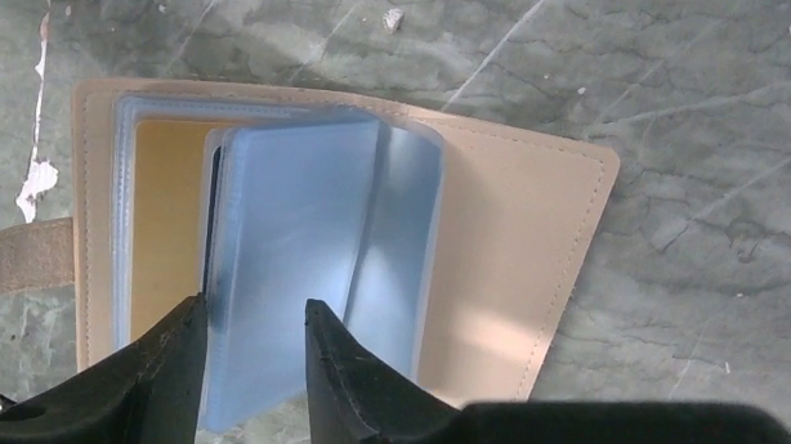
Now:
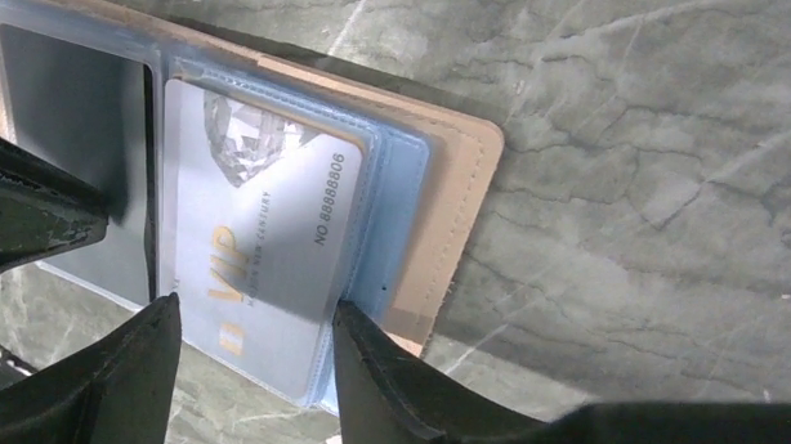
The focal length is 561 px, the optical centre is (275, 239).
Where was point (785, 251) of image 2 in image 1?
[738, 264]
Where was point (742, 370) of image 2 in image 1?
[712, 349]
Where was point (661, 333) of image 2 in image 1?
[659, 328]
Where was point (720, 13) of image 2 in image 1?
[702, 113]
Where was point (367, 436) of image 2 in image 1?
on the gripper
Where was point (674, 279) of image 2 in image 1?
[669, 287]
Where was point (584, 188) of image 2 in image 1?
[611, 225]
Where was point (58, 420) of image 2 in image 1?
on the gripper
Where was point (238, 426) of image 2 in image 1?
out of view
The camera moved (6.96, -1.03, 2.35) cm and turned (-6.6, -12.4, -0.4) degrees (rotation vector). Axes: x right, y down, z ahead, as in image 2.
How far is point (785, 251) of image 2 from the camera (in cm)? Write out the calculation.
Match in image 1: (738, 264)
Lens distortion: small
With the camera's turn undone = (738, 264) rotated by (6.6, 12.4, 0.4) degrees = (992, 202)
Shift in x = 992 - 785 = 207 px
Pixels from centre = 992 - 275 = 717 px
Depth = (focal length * move right - pixels from centre * move ahead) / shift = (561 * 6.96 - 717 * 2.35) / 207 = (3904.56 - 1684.95) / 207 = 2219.61 / 207 = 10.7 cm
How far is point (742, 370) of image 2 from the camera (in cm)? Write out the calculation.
Match in image 1: (712, 349)
Lens distortion: small
With the camera's turn undone = (712, 349) rotated by (6.6, 12.4, 0.4) degrees = (938, 305)
Shift in x = 938 - 742 = 196 px
Pixels from centre = 938 - 275 = 663 px
Depth = (focal length * move right - pixels from centre * move ahead) / shift = (561 * 6.96 - 663 * 2.35) / 196 = (3904.56 - 1558.05) / 196 = 2346.51 / 196 = 12.0 cm
